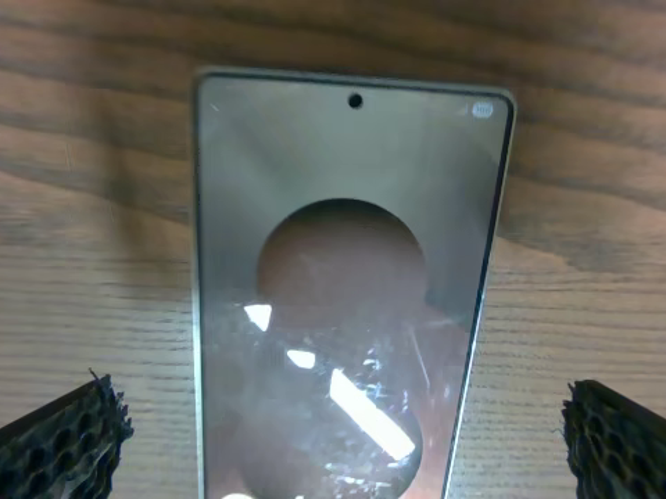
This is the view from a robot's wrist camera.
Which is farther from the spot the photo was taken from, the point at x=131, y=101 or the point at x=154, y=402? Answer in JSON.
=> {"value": "point at x=154, y=402"}
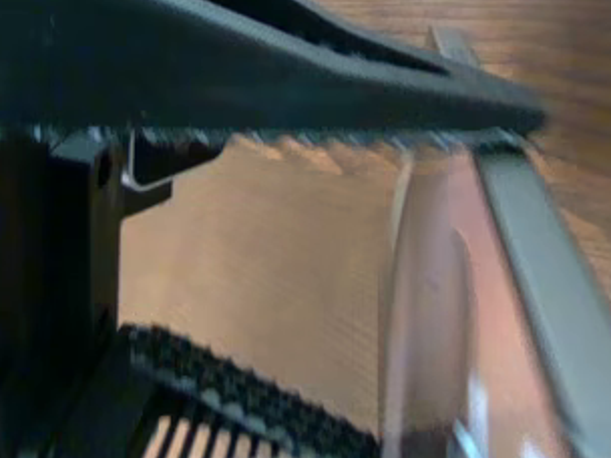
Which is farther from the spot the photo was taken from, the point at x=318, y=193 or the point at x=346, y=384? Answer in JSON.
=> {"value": "point at x=318, y=193"}
